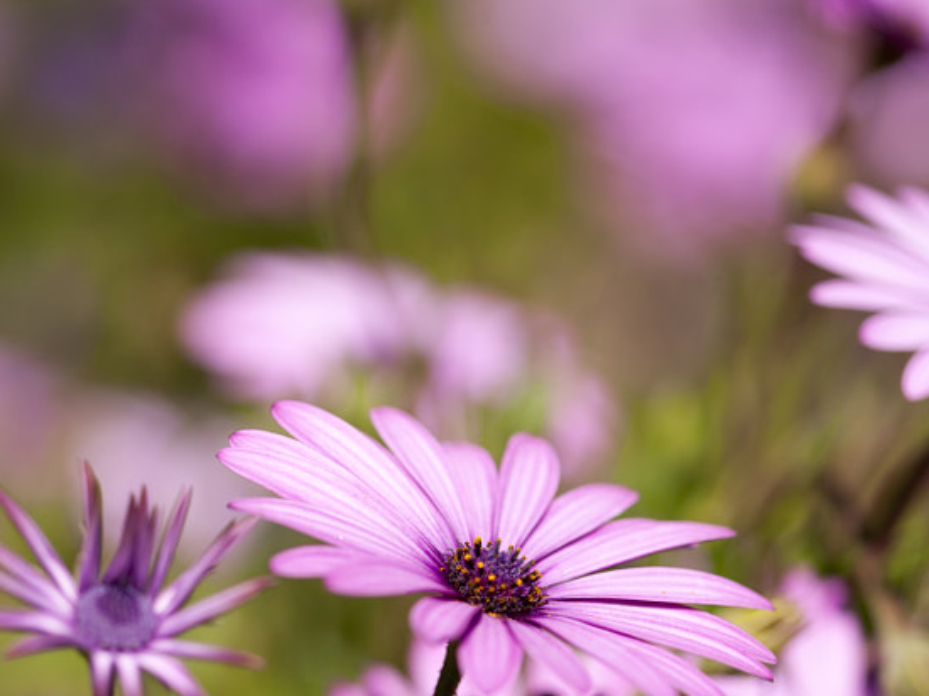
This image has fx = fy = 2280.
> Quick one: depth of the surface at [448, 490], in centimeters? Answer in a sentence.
The distance from the camera to the surface at [448, 490] is 23.6 centimeters.
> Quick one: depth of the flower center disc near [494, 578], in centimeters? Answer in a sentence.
The distance from the camera to the flower center disc near [494, 578] is 23.0 centimeters.
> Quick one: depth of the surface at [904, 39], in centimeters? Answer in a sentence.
The distance from the camera to the surface at [904, 39] is 32.1 centimeters.
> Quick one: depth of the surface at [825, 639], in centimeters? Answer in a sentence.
The distance from the camera to the surface at [825, 639] is 28.5 centimeters.
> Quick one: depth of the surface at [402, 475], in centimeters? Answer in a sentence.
The distance from the camera to the surface at [402, 475] is 23.4 centimeters.
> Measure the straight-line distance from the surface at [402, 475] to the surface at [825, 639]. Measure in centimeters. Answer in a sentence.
The Euclidean distance from the surface at [402, 475] to the surface at [825, 639] measures 7.4 centimeters.
